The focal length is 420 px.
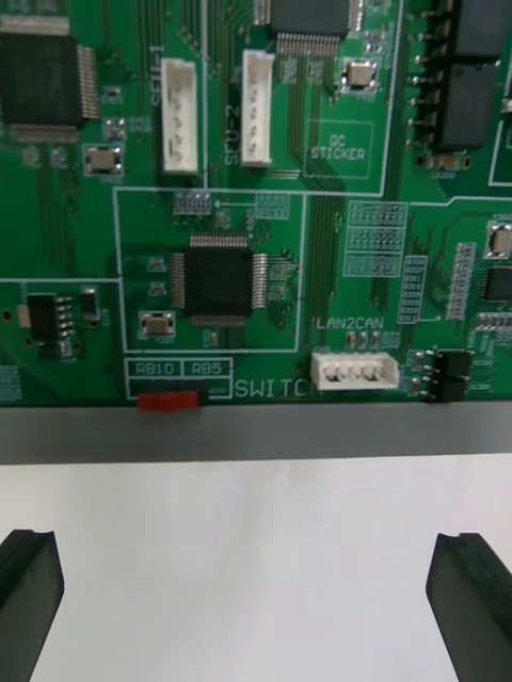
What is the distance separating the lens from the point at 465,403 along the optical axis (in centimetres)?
7.1

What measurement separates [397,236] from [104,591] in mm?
274

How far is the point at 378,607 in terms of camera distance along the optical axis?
0.858ft

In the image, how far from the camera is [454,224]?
61 millimetres

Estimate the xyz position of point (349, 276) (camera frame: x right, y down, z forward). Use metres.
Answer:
(0.015, -0.010, 0.063)

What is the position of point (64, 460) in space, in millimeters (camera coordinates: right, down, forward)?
(-31, 20, 69)

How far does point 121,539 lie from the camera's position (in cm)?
24.2

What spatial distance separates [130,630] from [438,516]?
0.201 m

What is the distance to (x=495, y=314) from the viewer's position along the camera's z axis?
0.066m

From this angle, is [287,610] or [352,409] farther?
[287,610]

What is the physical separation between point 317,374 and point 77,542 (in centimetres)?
23.6

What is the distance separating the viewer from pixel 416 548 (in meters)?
0.252

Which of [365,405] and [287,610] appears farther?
[287,610]

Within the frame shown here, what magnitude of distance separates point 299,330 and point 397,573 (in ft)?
0.834

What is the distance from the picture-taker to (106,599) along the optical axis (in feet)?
0.825

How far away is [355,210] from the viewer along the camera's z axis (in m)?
0.060

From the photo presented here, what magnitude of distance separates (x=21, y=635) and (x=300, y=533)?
0.192m

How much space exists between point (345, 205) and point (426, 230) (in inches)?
0.51

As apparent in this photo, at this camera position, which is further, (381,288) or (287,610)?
(287,610)

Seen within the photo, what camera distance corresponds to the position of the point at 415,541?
0.251 m

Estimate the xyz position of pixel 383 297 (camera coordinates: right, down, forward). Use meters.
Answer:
(0.020, -0.007, 0.064)
